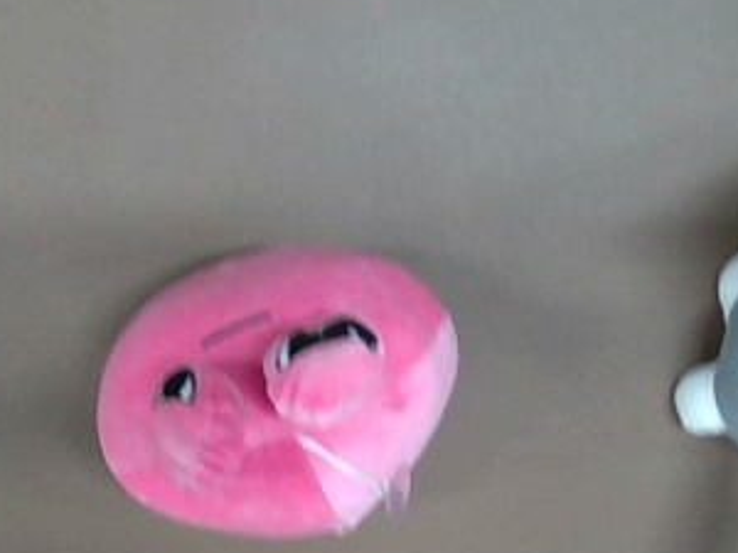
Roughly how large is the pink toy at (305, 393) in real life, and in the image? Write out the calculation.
Physical span ≈ 17.2 cm
Edge pixels: (102, 383), (446, 401)
Apparent span = √((446 - 102)² + (401 - 383)²) = 344 px
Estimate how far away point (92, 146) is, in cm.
53.7
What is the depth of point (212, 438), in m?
0.378
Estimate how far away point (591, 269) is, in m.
0.559
